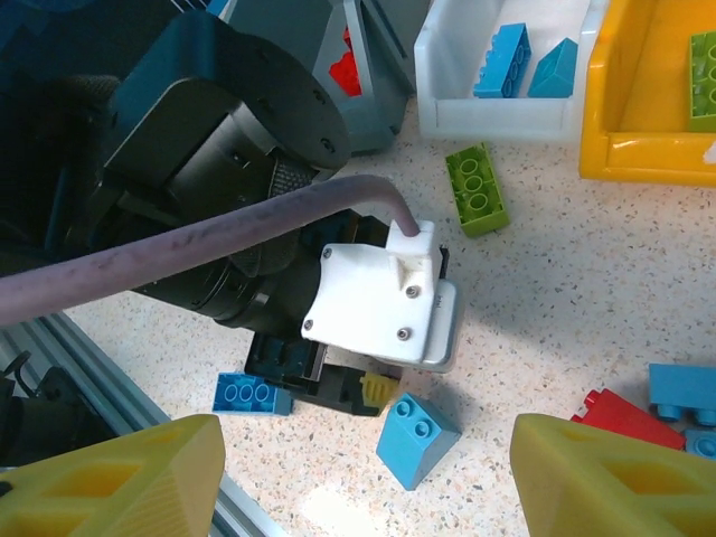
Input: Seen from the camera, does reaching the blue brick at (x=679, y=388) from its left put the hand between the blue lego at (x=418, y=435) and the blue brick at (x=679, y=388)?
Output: Yes.
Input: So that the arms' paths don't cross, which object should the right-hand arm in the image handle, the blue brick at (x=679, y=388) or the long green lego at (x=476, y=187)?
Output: The blue brick.
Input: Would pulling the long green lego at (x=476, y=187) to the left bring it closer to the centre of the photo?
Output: Yes.
